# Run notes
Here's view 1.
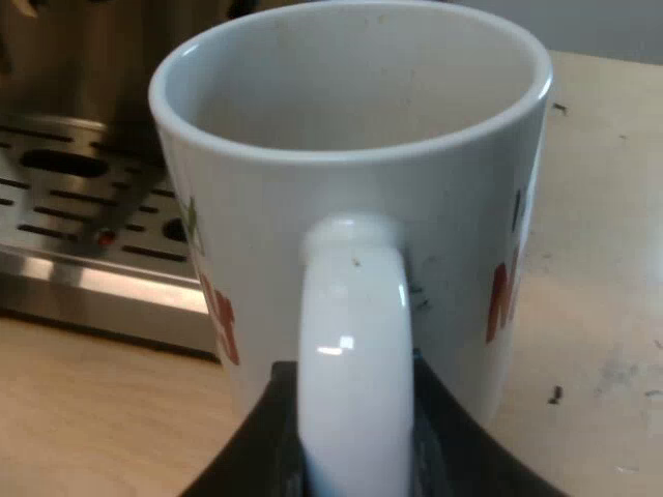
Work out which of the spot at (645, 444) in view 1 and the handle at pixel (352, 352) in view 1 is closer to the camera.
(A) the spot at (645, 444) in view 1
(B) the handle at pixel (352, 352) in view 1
B
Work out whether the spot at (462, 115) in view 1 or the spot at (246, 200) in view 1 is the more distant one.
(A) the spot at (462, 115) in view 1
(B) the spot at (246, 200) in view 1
A
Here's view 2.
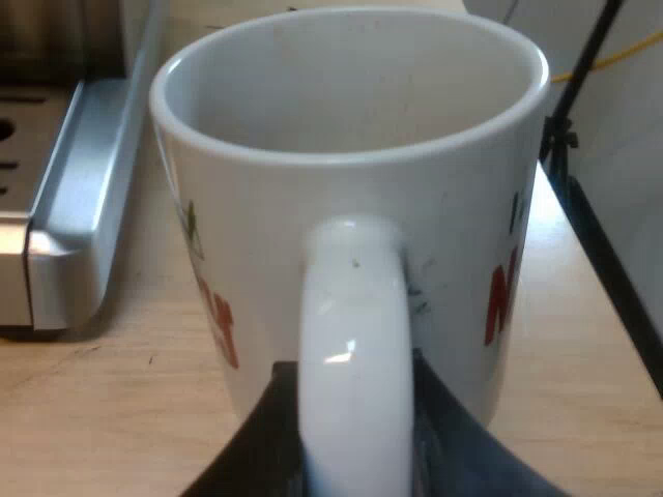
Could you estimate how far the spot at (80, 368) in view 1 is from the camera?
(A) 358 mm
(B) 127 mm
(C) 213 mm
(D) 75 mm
A
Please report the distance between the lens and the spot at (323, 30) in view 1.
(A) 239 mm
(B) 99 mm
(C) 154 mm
C
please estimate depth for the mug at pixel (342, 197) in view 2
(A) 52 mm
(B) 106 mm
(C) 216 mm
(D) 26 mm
B
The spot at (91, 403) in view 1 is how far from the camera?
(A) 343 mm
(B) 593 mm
A
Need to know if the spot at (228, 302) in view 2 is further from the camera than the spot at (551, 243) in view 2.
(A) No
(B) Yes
A
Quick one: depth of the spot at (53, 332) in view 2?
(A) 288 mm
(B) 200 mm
A
